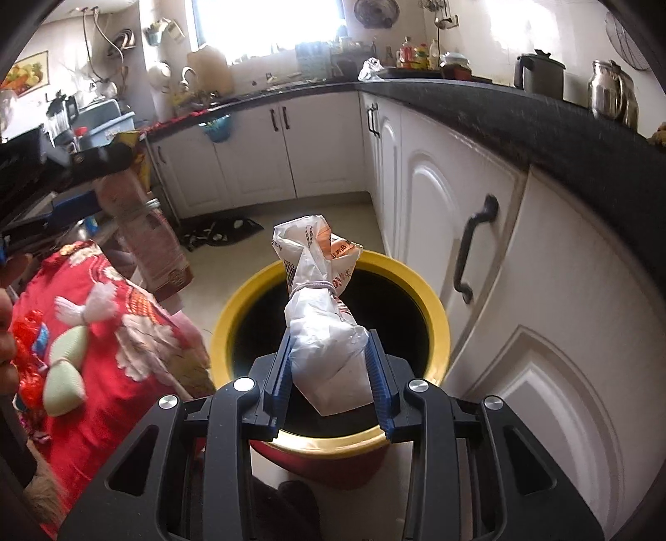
Please give distance of the surface at (300, 211) from the surface at (445, 160). Reply in plain English.
Around 129.0 centimeters, point to point.
Please determine whether the surface at (445, 160) is closer to the camera than the surface at (195, 135). Write 1 for yes and 0 for no.
1
Tell me the distance from the camera to the surface at (347, 77). Reply in plain English.
It's about 127.3 centimeters away.
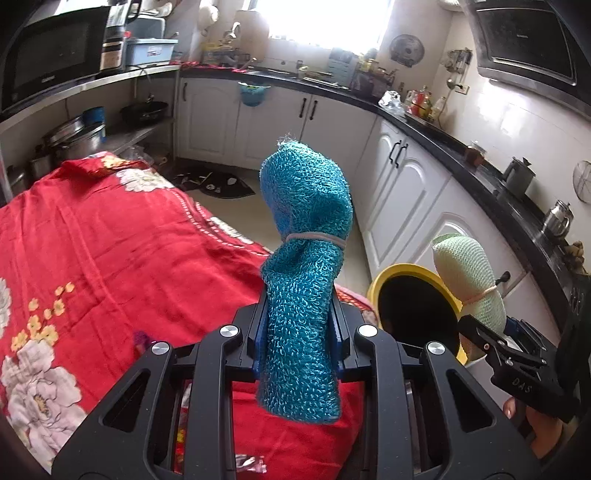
Please give distance of the surface at (250, 148) from the surface at (488, 284). Reply in plain English.
Around 143.9 centimeters, point to point.
Please determine whether the surface at (226, 277) is closer to the camera than the surface at (348, 145). Write 1 for yes and 0 for no.
1
Tell me the distance from the camera to the surface at (488, 284). Reply in plain English.
It's about 15.2 centimeters away.
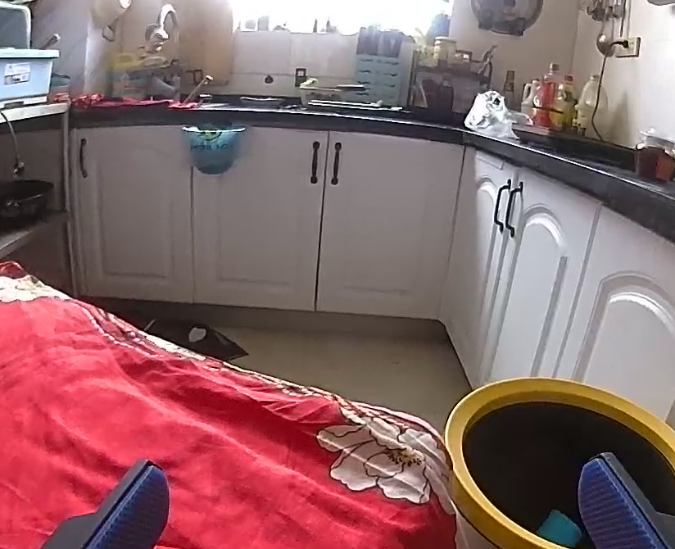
Please give distance of the surface at (267, 142) from the surface at (219, 425). Reply in plain English.
Around 123.7 centimeters, point to point.
Please determine whether the surface at (252, 101) is closer to the camera than the surface at (469, 356). Write 1 for yes and 0 for no.
0
Tell me the distance from the camera to the surface at (552, 89). Reply in plain English.
It's about 155.0 centimeters away.
